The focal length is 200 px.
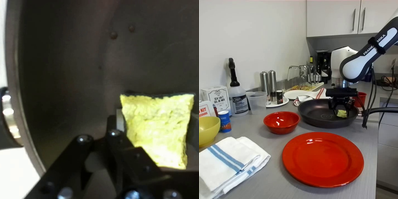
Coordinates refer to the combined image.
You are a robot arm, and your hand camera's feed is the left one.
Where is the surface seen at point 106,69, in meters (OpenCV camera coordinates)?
(0.006, -0.023, 0.152)

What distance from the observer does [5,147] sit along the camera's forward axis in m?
0.143

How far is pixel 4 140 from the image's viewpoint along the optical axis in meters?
0.135

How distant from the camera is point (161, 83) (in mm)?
150

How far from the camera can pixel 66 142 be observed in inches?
6.08

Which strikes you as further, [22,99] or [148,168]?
[22,99]

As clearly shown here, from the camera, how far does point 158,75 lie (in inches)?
5.82

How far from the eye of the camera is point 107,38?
0.142 metres

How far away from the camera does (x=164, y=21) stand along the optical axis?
0.430 feet

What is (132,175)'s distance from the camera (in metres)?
0.080

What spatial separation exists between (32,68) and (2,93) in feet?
0.093

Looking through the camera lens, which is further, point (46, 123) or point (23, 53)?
point (46, 123)

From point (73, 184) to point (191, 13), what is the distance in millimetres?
123

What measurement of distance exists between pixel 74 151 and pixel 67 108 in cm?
5.2

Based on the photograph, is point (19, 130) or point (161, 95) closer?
point (19, 130)

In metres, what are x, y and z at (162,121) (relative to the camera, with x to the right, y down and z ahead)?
(0.046, 0.016, 0.145)
